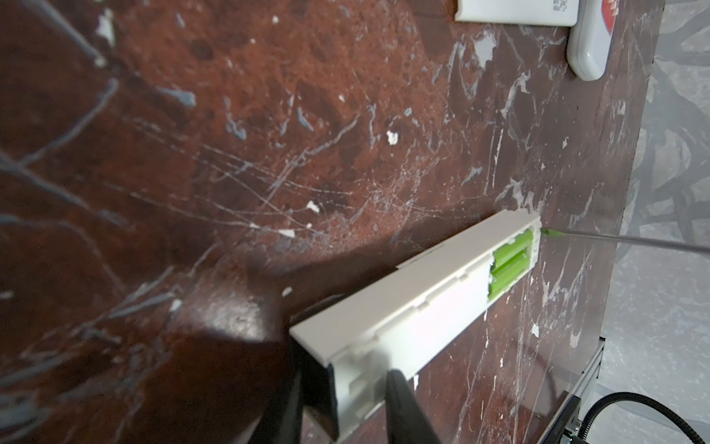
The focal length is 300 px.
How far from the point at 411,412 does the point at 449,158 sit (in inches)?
4.06

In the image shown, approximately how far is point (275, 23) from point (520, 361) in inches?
11.68

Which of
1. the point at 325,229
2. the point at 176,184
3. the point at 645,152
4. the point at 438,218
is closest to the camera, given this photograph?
the point at 176,184

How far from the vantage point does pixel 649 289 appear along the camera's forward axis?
568 mm

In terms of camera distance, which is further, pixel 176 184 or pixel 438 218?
pixel 438 218

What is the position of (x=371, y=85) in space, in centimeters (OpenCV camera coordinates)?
(0.5, -4.4, 10.3)

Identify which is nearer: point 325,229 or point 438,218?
point 325,229

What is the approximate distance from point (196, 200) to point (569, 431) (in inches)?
20.41

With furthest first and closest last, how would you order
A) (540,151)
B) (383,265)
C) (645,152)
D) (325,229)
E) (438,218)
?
1. (645,152)
2. (540,151)
3. (438,218)
4. (383,265)
5. (325,229)

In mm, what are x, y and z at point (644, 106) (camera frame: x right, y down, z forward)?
(516, -192, 554)

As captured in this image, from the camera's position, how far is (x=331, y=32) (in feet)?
0.293

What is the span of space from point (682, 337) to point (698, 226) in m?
0.179

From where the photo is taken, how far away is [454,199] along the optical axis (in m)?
0.152

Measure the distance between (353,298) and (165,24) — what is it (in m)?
0.085

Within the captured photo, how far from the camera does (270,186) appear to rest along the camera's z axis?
3.31 inches

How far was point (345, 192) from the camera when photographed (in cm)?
10.3

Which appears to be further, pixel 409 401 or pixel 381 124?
pixel 381 124

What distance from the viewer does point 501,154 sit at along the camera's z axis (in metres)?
0.179

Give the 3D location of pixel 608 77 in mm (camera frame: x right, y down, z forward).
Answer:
(264, -141, 322)

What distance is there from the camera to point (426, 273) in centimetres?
11.7

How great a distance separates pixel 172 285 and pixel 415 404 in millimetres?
67

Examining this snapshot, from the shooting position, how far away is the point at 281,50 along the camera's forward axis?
0.261ft

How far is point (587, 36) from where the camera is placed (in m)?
0.213
